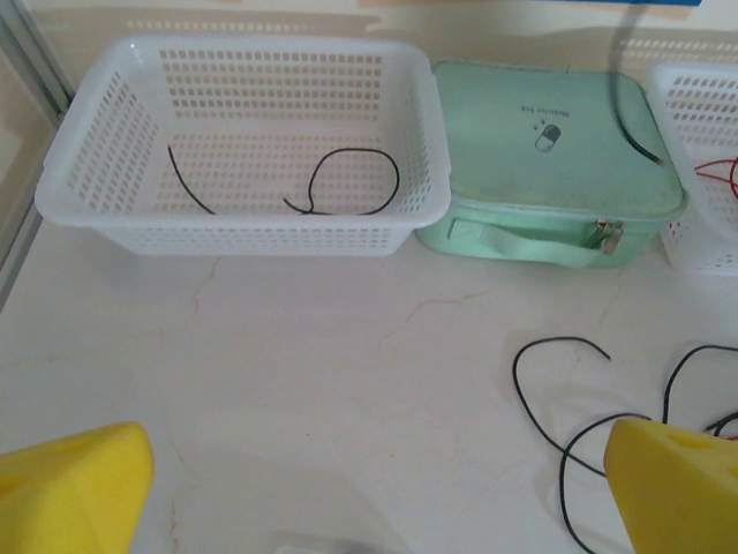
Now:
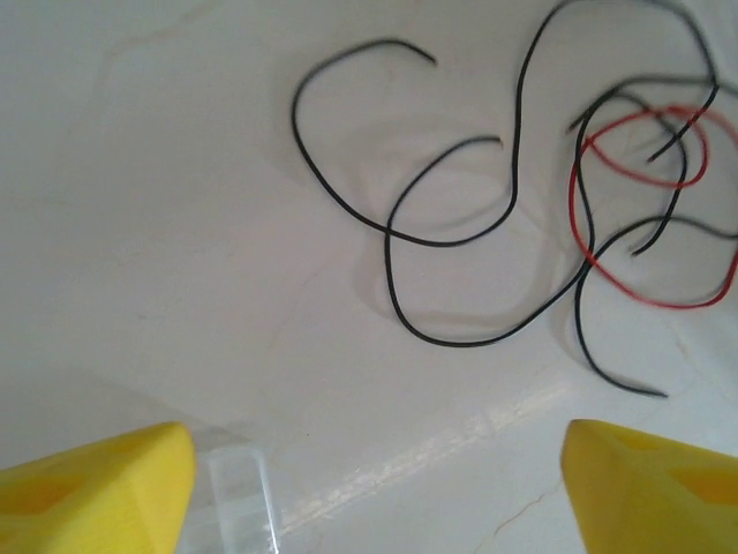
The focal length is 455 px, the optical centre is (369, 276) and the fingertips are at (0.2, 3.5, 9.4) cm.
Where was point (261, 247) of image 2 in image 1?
[477, 437]
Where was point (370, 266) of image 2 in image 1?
[548, 475]
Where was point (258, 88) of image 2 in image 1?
[497, 344]
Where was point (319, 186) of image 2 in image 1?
[524, 411]
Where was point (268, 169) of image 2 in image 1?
[493, 391]
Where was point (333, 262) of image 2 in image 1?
[523, 463]
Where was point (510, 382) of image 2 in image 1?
out of view
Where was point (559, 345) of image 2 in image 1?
out of view
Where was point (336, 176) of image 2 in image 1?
[535, 409]
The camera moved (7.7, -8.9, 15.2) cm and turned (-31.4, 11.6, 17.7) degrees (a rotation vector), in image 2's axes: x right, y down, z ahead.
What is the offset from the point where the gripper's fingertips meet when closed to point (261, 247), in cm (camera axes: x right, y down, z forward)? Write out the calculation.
Match in image 1: (477, 437)
Lens distortion: small
With the camera's turn undone = (477, 437) rotated by (31.4, -11.6, -17.7) degrees = (384, 158)
Disparity in x = 384 − 261 = 123 px
Pixels from centre = 384 − 369 = 15 px
Depth = (focal length × move right − pixels from centre × move ahead) ÷ disparity = (455 × 7.7 − 15 × 15.2) ÷ 123 = (3503.5 − 228) ÷ 123 = 3275.5 ÷ 123 = 26.6 cm
Right of the camera = (x − centre x) × depth ÷ focal length = (261 − 369) × 26.6 ÷ 455 = -6.3 cm
Down from the camera = (y − centre y) × depth ÷ focal length = (247 − 276) × 26.6 ÷ 455 = -1.7 cm
From the fingertips = (right, down, depth) − fingertips = (-6.3, -1.7, 26.6) − (0.2, 3.5, 9.4) = (-6.5, -5.2, 17.2) cm
Would closing now pinch that exact spot? no
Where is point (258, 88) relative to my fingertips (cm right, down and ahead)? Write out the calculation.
Match in image 1: (497, 344)
Lens distortion: small
With the camera's turn undone = (497, 344) rotated by (31.4, -11.6, -17.7) degrees = (382, 58)
Disparity in x = 382 − 258 = 124 px
Pixels from centre = 382 − 369 = 13 px
Depth = (focal length × move right − pixels from centre × move ahead) ÷ disparity = (455 × 7.7 − 13 × 15.2) ÷ 124 = (3503.5 − 197.6) ÷ 124 = 3305.9 ÷ 124 = 26.7 cm
Right of the camera = (x − centre x) × depth ÷ focal length = (258 − 369) × 26.7 ÷ 455 = -6.5 cm
Down from the camera = (y − centre y) × depth ÷ focal length = (88 − 276) × 26.7 ÷ 455 = -11.0 cm
From the fingertips = (right, down, depth) − fingertips = (-6.5, -11.0, 26.7) − (0.2, 3.5, 9.4) = (-6.7, -14.5, 17.3) cm
Would closing now pinch that exact spot? no
